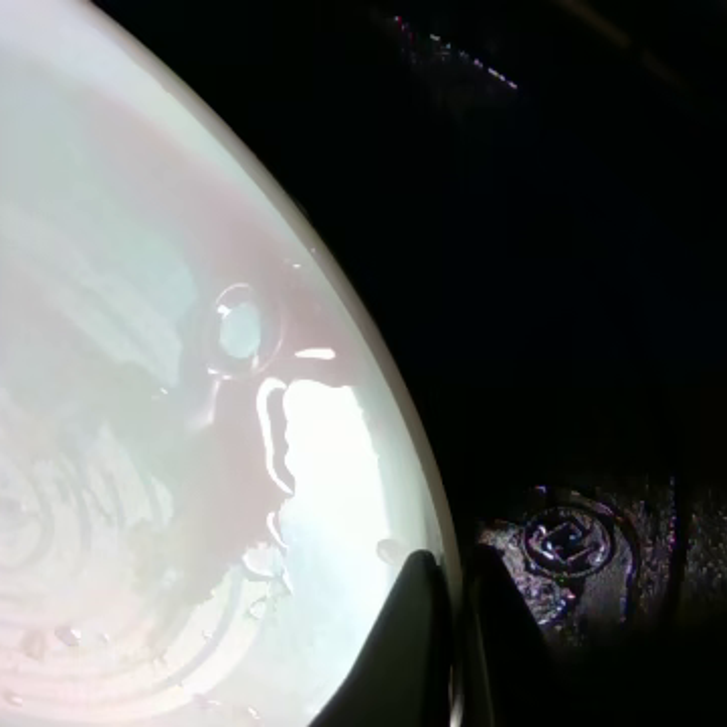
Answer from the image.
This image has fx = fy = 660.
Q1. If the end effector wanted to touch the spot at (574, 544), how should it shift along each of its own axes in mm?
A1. 22 mm to the right / 3 mm up / 9 mm forward

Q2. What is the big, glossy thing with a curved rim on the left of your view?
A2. A plate or shallow dish

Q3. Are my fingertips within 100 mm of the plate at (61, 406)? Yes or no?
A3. yes

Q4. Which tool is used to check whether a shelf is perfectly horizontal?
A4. A spirit level

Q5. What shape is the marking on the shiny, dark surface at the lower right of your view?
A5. A ring or circle

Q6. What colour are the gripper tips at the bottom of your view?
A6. The gripper tips are black.

